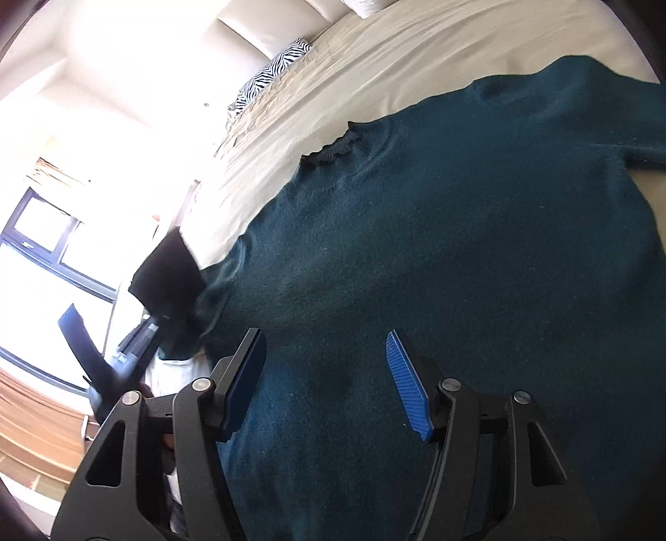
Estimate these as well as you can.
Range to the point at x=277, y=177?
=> 438mm
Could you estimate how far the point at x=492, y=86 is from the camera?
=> 184mm
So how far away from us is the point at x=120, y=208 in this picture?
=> 1991mm
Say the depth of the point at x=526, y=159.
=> 139mm
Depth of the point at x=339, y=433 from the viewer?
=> 170mm
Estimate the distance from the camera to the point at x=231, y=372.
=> 83mm
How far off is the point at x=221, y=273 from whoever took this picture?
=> 425mm
